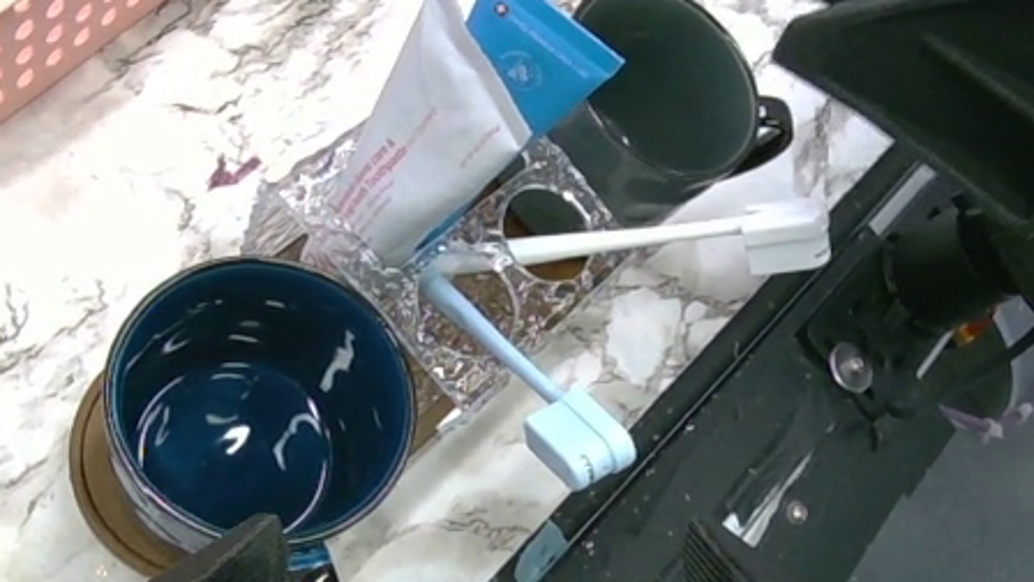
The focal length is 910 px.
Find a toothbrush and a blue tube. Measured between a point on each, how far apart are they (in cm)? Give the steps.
Toothbrush: pixel (575, 435), depth ≈ 26.1 cm
Blue tube: pixel (550, 63), depth ≈ 26.9 cm
Gap in the image plane ≈ 11.1 cm
Depth gap = 26.9 − 26.1 = 0.8 cm
Distance = √(gap in the image plane² + depth gap²) = √(11.1² + 0.8²) = 11.1 cm
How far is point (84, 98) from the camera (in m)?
0.375
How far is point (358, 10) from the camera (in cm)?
44.4
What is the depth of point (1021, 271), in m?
0.456
